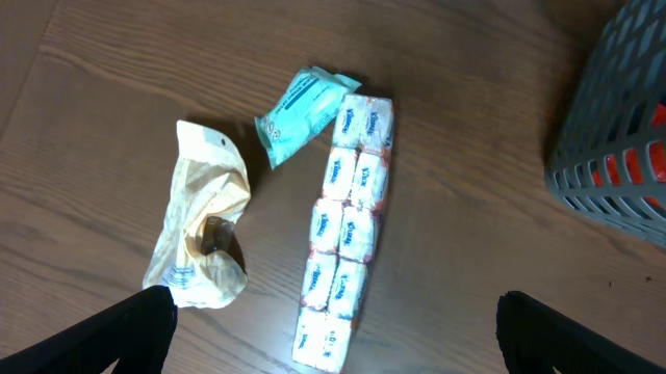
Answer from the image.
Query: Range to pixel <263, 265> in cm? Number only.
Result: 40.5
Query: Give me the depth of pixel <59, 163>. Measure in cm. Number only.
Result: 44.4
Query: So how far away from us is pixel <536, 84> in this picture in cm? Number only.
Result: 38.8
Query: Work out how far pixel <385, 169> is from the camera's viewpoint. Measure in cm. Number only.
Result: 33.7
